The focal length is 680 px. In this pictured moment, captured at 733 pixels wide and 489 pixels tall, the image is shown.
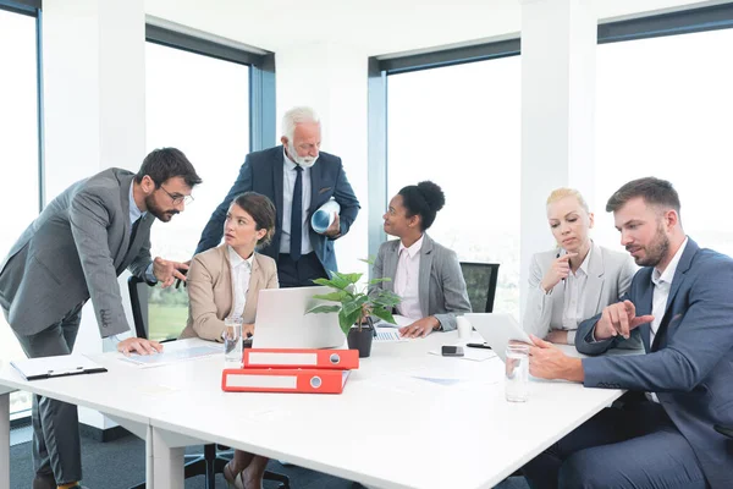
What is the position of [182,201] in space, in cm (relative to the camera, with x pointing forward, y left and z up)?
(273, 74, 17)

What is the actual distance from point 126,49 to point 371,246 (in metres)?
2.67

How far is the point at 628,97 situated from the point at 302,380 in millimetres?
3717

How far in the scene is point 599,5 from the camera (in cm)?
438

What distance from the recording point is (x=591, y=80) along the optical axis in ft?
15.0

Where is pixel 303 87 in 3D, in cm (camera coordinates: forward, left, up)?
(541, 50, 125)

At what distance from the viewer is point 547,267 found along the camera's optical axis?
9.51 feet

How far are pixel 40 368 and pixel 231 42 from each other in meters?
3.75

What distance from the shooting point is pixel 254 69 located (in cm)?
573

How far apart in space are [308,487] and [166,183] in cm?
160

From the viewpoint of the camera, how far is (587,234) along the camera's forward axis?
2832 mm

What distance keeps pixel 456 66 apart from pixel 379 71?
69cm

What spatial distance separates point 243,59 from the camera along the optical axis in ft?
18.3

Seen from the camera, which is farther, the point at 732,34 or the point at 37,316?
the point at 732,34

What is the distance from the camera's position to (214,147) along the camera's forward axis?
5418mm

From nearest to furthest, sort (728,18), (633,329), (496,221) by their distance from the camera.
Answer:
(633,329) → (728,18) → (496,221)

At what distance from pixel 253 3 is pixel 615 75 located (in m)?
2.55

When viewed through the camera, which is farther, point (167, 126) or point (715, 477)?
point (167, 126)

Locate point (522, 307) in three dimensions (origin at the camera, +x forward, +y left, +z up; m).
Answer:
(4.66, -1.07, -0.43)

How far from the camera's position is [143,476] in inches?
135

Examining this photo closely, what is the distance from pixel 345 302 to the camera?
7.72ft

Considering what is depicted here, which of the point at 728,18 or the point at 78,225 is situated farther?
the point at 728,18

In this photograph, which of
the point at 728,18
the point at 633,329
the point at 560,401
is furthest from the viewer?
the point at 728,18
